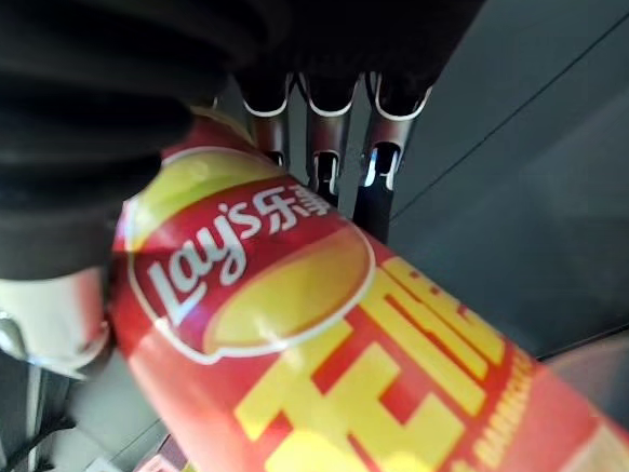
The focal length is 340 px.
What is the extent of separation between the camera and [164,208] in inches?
3.09

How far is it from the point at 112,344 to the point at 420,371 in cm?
7.0

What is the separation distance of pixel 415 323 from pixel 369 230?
6.6 cm

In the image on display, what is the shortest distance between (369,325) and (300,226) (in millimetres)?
27

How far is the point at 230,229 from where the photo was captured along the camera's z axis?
7.6 centimetres

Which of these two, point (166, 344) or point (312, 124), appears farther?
point (312, 124)

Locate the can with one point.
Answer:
(321,346)

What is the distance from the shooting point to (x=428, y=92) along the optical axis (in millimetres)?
106

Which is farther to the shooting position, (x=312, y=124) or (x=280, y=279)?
(x=312, y=124)

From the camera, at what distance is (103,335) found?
7.6 cm

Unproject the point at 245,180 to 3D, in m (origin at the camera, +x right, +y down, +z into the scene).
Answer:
(-0.017, -0.014, 0.085)

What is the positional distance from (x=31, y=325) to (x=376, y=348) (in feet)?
0.218

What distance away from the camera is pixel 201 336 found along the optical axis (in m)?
0.067

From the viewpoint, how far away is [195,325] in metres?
0.068

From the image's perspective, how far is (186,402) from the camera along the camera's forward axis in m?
0.066

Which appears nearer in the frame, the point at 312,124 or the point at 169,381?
the point at 169,381

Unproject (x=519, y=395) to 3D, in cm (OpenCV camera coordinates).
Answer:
(3.8, 2.9, 6.5)

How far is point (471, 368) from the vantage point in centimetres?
6.5
